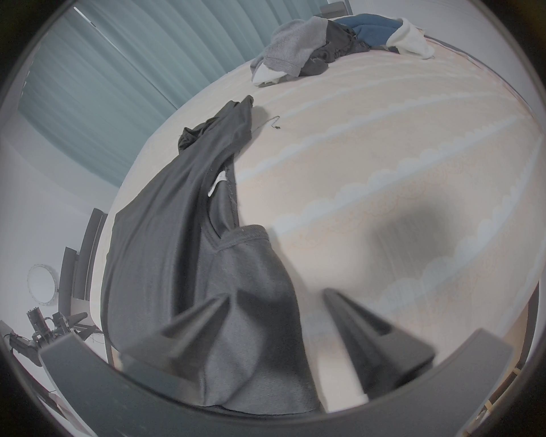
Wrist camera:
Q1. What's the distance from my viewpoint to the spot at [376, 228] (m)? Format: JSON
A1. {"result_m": 0.086}

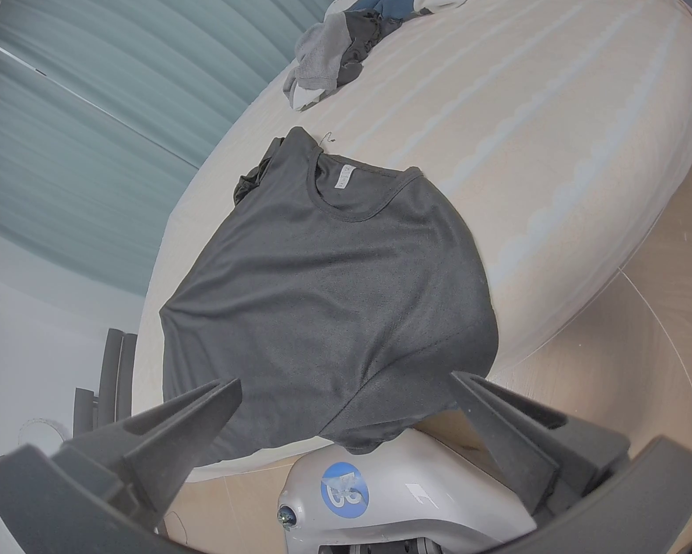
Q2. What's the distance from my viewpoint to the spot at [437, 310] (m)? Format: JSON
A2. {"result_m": 0.148}

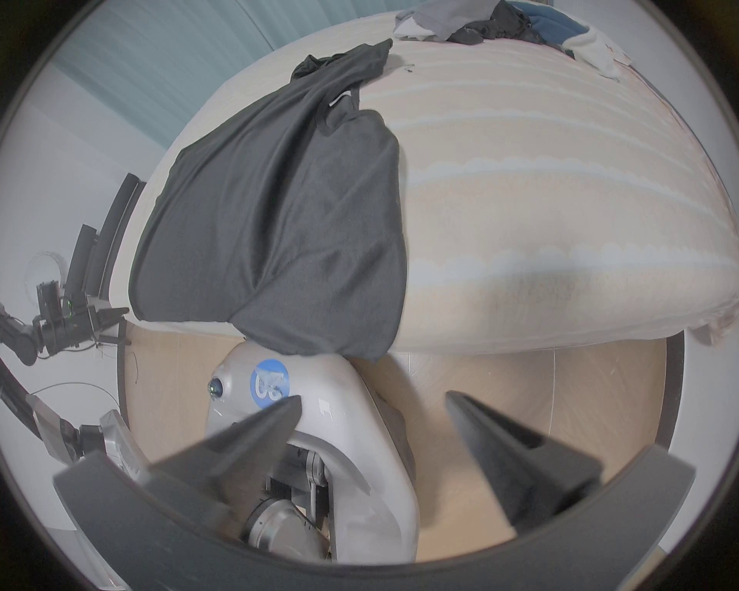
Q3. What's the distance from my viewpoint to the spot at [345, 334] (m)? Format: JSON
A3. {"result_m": 0.146}

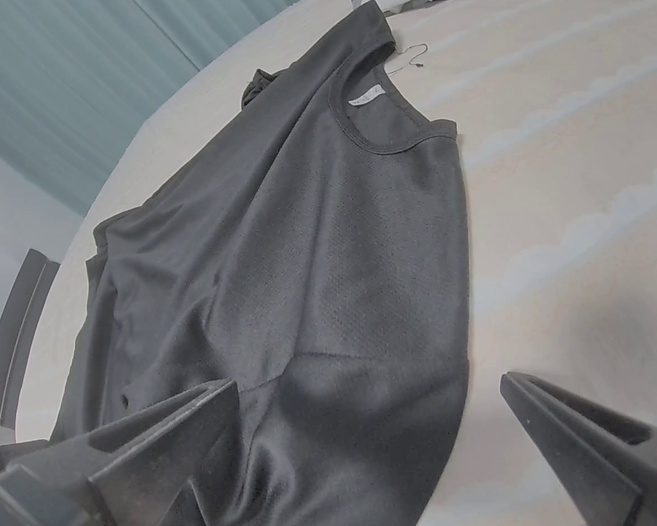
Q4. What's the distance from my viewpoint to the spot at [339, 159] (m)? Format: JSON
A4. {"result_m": 0.191}

